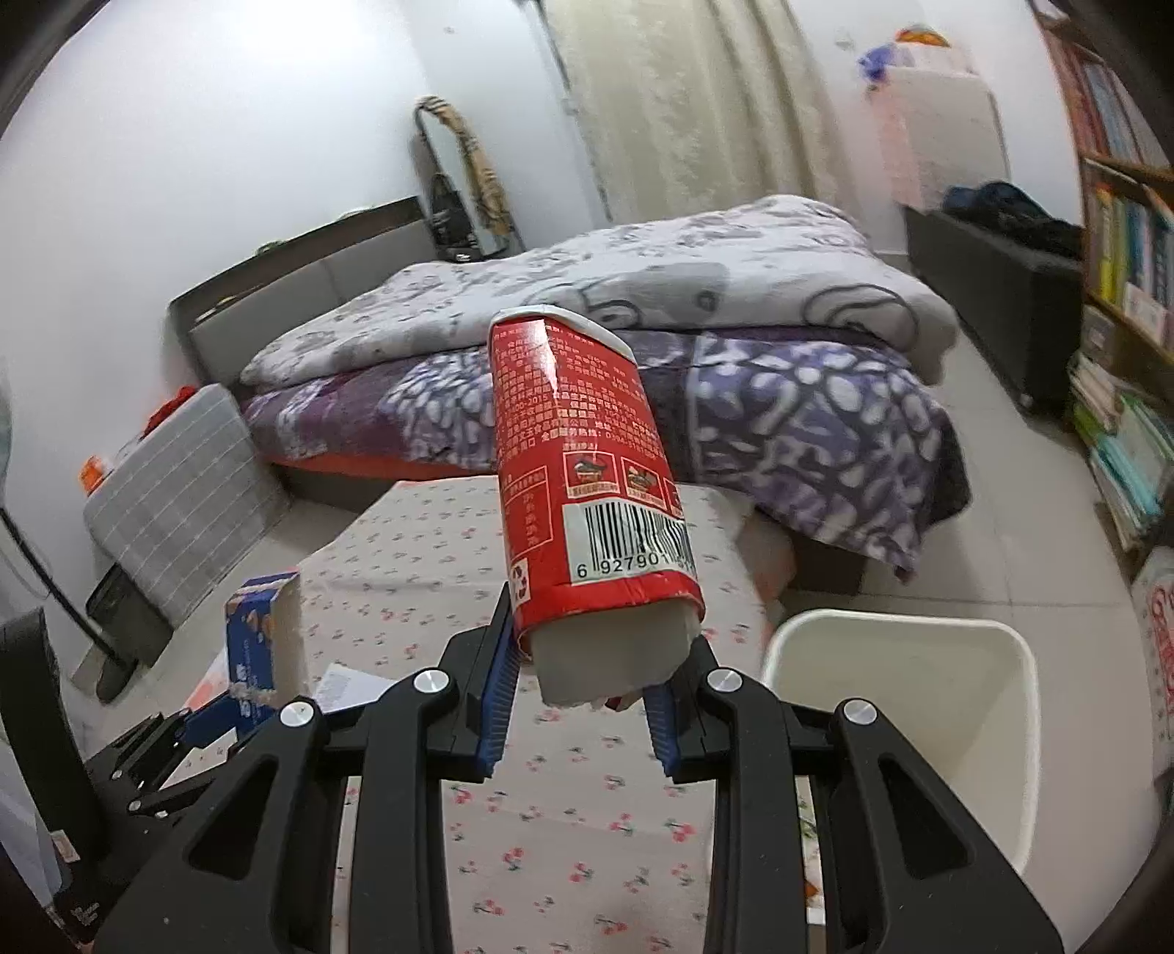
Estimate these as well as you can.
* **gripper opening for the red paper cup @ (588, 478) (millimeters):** 37
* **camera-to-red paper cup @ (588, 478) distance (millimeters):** 86
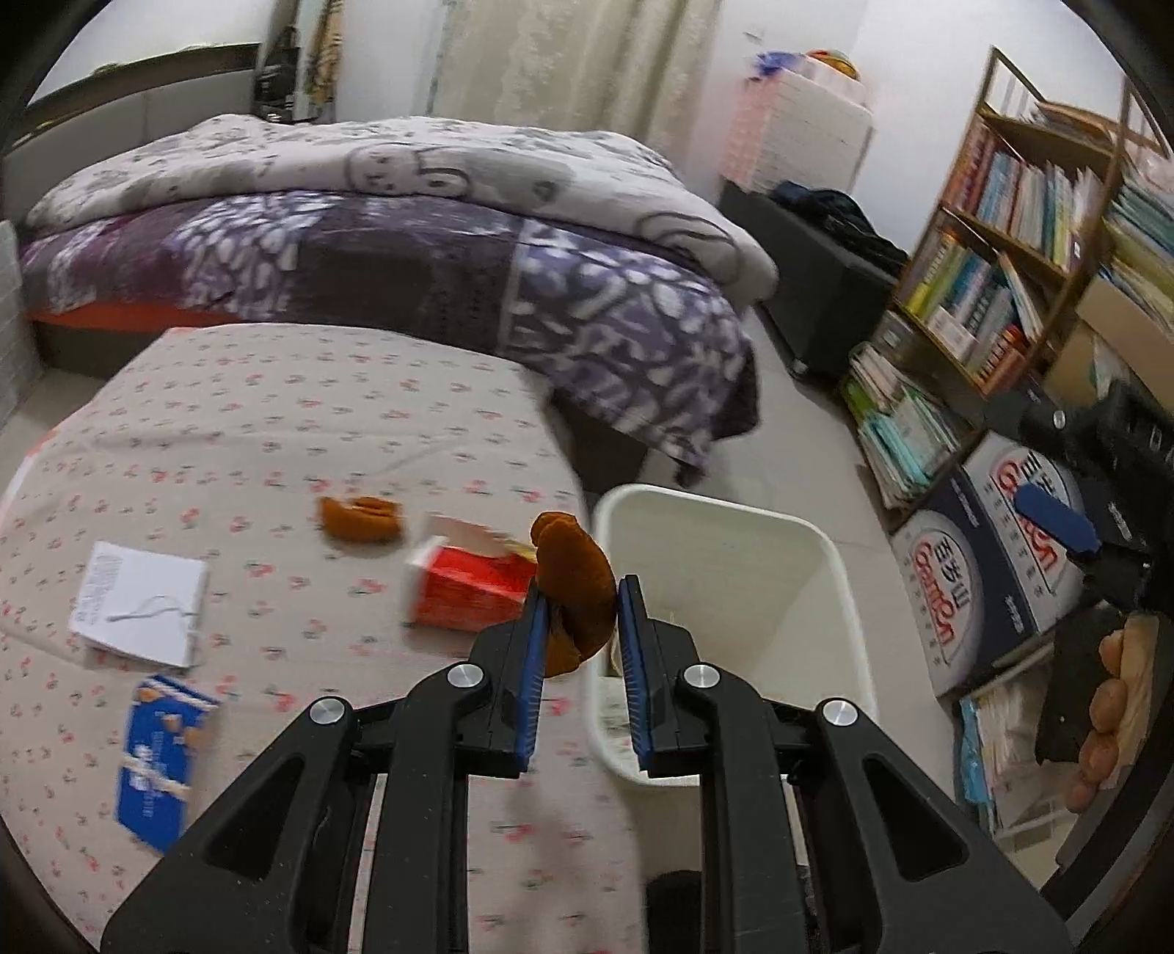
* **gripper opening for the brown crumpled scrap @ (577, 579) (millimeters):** 18
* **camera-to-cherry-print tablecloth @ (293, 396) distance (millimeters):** 321
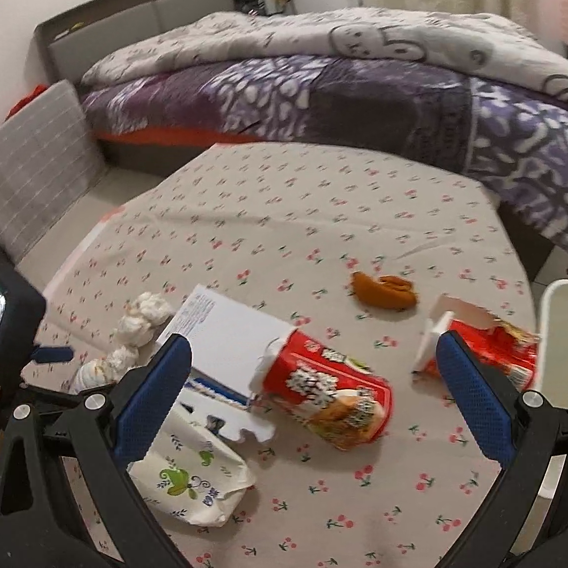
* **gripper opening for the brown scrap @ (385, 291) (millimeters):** 30
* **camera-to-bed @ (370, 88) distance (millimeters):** 421
